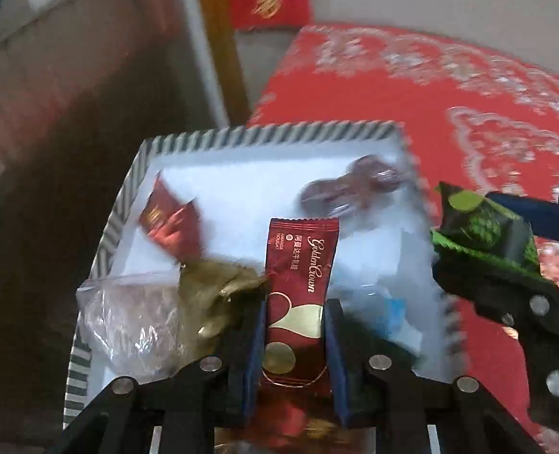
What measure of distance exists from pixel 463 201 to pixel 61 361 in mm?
445

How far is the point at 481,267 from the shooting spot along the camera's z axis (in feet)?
0.299

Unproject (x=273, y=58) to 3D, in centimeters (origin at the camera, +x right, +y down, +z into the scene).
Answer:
(-1.7, -38.9, 59.9)

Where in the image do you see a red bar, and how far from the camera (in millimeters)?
[299, 281], 127 millimeters

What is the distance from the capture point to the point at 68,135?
0.281 metres

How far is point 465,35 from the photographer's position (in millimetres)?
430

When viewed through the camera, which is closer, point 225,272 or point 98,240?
point 225,272

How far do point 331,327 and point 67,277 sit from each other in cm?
35.3

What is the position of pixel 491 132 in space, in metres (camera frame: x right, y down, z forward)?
(0.243, -0.111, 0.263)

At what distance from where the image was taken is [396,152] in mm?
222

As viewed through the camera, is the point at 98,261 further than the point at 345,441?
Yes

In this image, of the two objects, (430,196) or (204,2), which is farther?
(204,2)

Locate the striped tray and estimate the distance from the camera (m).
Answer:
(275, 133), 0.230 m

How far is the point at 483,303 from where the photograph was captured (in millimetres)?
86

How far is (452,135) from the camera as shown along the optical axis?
262 mm

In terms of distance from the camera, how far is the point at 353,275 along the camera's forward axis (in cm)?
18.7

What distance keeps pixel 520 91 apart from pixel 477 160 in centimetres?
26.8

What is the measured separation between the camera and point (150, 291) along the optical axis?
137mm

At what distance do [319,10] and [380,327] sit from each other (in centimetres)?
60.3
